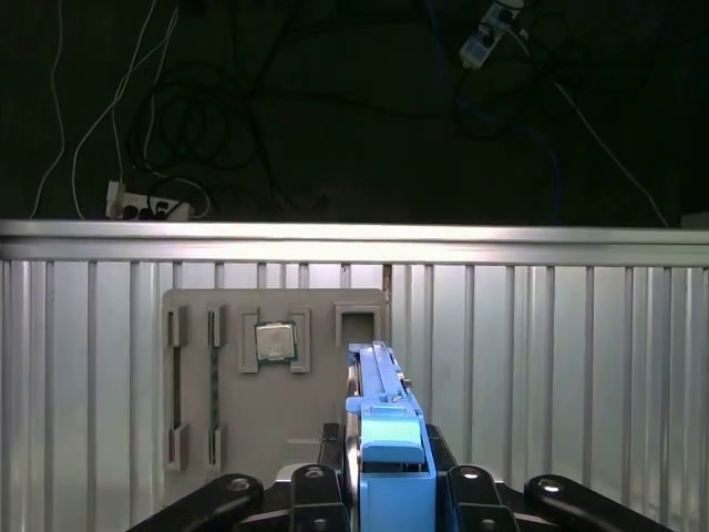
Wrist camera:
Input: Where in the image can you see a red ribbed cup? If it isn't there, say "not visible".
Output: not visible
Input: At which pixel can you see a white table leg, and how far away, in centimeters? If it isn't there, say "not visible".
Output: not visible
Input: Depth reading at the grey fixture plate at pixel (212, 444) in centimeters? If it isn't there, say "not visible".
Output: 39.0 centimeters
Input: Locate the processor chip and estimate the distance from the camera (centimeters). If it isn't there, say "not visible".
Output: (275, 343), 39.8 centimeters
